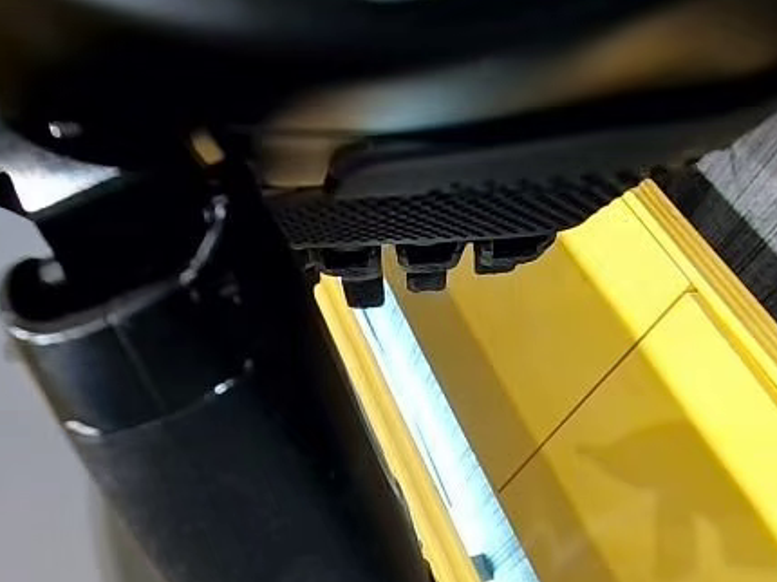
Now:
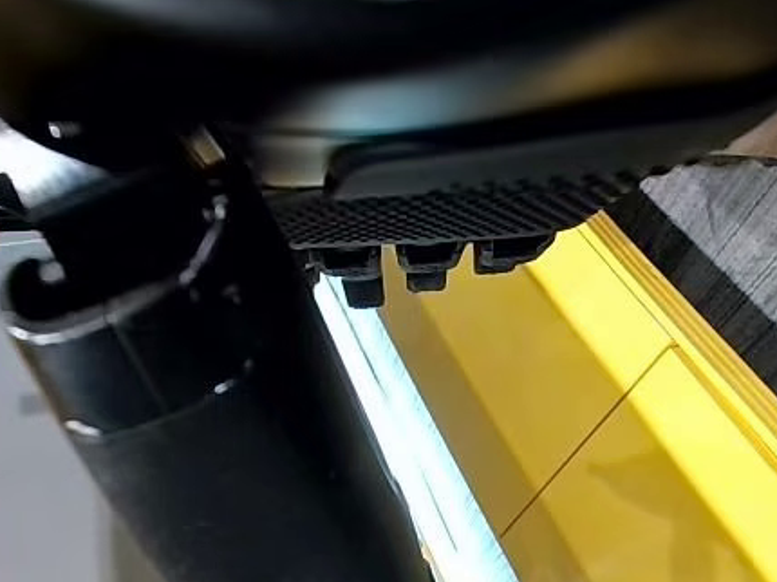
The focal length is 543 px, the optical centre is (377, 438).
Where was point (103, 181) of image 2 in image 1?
on the gripper
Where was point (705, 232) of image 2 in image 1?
[725, 174]
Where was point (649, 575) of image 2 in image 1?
[651, 528]
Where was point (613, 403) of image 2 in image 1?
[624, 352]
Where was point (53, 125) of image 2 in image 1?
on the gripper
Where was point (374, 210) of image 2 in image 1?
on the gripper
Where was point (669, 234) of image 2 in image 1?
[687, 176]
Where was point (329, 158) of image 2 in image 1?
on the gripper
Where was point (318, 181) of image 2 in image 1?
on the gripper
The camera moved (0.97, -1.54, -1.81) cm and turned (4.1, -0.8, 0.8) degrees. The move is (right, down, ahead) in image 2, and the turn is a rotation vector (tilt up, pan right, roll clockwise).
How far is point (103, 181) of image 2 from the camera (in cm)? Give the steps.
Match in image 1: it moves with the camera, so can't triangulate
Depth ≈ 4.7 cm
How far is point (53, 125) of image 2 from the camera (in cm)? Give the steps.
Match in image 1: it moves with the camera, so can't triangulate
Depth ≈ 4.4 cm
